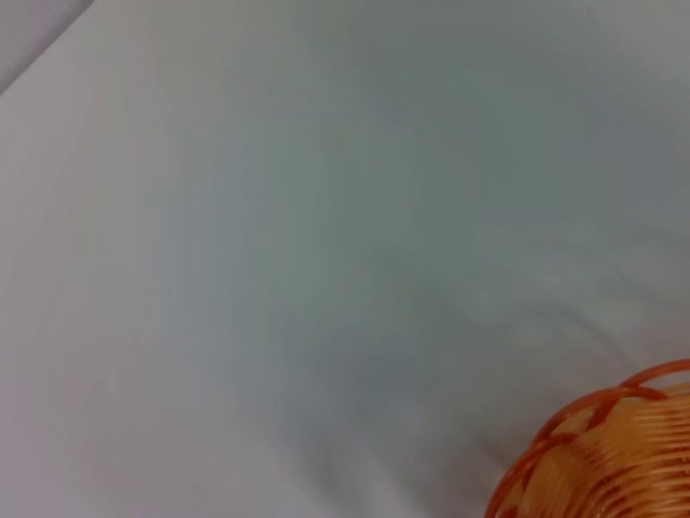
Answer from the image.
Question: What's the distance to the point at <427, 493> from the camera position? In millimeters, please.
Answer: 213 millimeters.

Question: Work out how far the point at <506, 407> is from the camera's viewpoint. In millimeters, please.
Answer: 219 millimeters.

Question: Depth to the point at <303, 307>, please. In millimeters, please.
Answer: 234 millimeters.

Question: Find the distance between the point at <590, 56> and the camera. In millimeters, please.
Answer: 254 millimeters.

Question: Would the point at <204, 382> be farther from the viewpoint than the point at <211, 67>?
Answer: No.

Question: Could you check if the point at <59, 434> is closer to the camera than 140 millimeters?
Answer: No.

